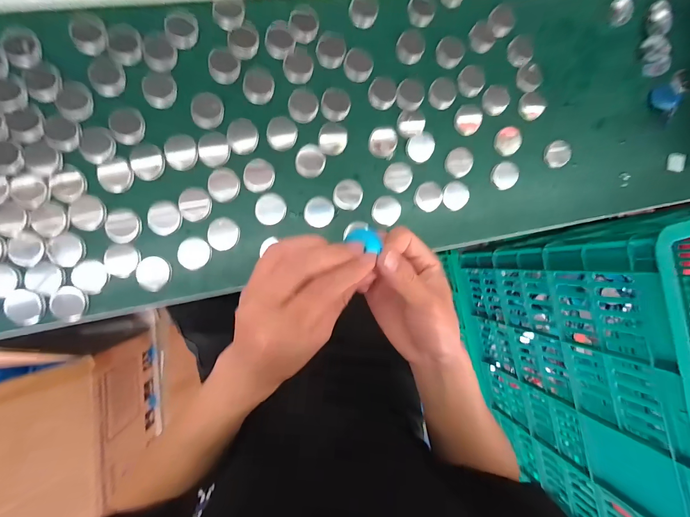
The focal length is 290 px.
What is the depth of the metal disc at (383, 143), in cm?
32.1
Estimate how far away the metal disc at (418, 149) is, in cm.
32.7
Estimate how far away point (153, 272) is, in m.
0.285
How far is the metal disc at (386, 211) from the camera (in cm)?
32.2
